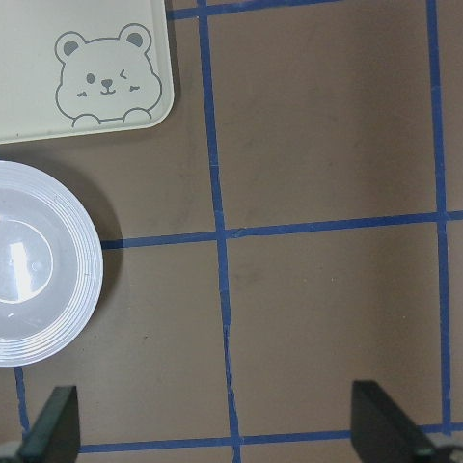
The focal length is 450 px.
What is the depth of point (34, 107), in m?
0.491
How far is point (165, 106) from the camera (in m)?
0.484
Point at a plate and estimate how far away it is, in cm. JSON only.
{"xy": [1, 265], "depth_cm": 50.6}
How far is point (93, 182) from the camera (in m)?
0.498
